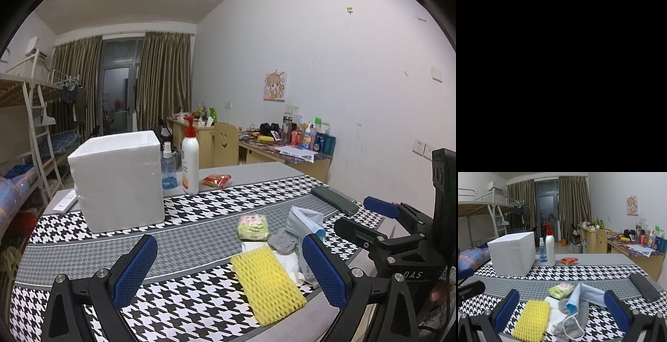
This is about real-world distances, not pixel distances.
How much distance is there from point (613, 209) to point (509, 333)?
2.358m

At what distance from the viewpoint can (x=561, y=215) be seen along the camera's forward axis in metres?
3.659

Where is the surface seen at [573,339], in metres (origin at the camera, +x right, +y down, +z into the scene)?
(0.022, 0.160, 0.151)

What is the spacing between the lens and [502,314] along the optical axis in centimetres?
6.5

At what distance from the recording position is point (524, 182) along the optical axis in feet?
10.249

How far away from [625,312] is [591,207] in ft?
12.764

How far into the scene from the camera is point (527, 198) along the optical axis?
339.1 centimetres

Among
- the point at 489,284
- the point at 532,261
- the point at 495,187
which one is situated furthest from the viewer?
the point at 495,187

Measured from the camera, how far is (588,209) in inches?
139.38

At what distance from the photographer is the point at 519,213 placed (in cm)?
273.8

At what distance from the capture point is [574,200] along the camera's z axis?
3.451m

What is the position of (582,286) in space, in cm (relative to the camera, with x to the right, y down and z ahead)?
(5.0, 7.3, 24.2)

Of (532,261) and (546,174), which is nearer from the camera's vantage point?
(532,261)

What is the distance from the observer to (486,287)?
31.6cm

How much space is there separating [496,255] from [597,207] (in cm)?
316.0

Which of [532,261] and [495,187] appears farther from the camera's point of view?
[495,187]

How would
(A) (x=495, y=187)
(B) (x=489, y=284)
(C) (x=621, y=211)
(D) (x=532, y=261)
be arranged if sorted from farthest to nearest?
(A) (x=495, y=187)
(C) (x=621, y=211)
(D) (x=532, y=261)
(B) (x=489, y=284)

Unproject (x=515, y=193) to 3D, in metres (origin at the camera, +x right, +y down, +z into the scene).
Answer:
(-1.937, -2.645, 3.295)

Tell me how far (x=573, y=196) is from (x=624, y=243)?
130.04 inches

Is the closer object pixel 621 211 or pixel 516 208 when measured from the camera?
pixel 621 211

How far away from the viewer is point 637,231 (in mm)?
964

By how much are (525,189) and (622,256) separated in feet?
13.819

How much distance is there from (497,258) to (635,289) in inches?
22.34
